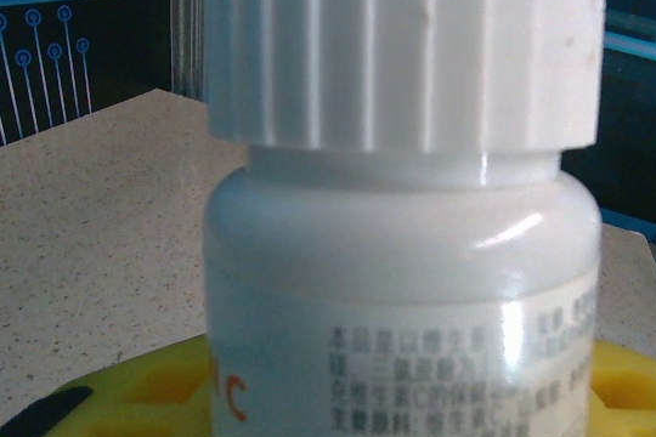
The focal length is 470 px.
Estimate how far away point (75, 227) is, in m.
0.403
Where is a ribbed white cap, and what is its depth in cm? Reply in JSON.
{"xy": [352, 45], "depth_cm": 4.7}
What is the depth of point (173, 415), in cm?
6.2
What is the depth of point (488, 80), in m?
0.048
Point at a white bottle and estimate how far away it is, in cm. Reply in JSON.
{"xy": [403, 239], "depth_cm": 4.7}
